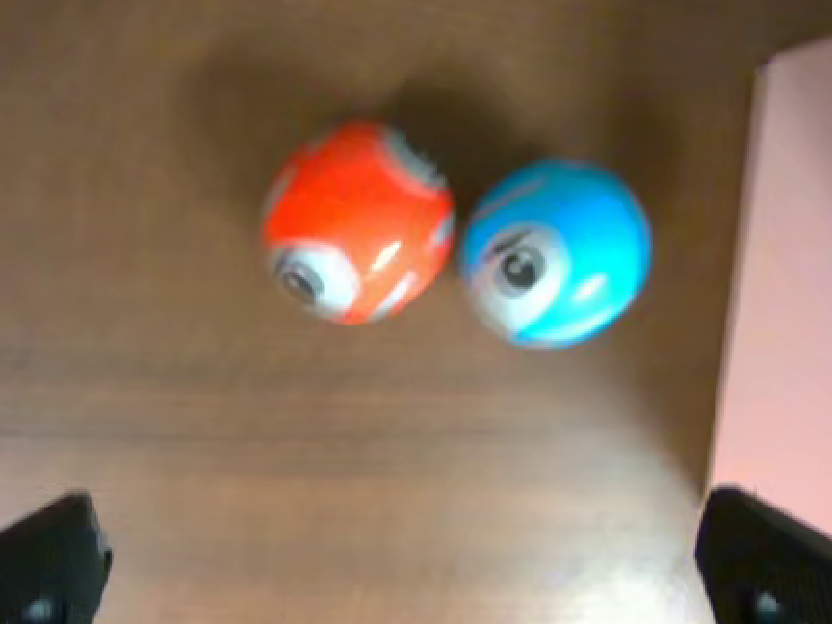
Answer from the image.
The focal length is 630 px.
Give the straight-line distance between the blue face ball @ <557, 234> and the tool tip.
5 inches
I need the distance from the fingertips to the orange face ball @ <357, 235>.
4 inches
